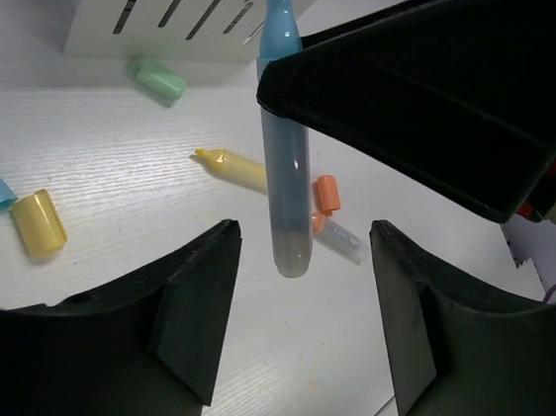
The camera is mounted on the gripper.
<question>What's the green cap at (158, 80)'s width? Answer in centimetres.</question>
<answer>2.3 cm</answer>
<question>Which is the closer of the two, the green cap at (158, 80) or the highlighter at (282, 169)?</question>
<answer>The highlighter</answer>
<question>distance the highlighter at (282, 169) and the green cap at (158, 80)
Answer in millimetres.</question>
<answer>261 mm</answer>
